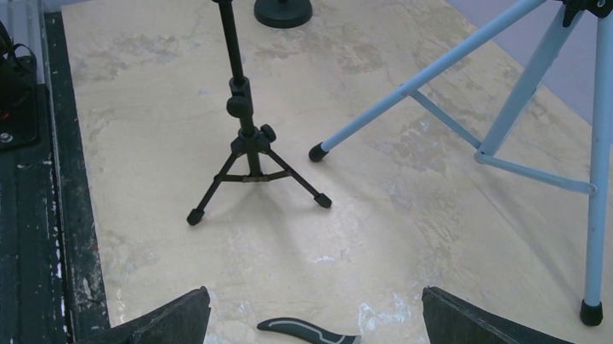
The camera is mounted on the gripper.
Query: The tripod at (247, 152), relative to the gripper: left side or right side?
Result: Pretty sure it's left.
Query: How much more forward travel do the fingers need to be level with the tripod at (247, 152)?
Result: Around 260 millimetres to go.
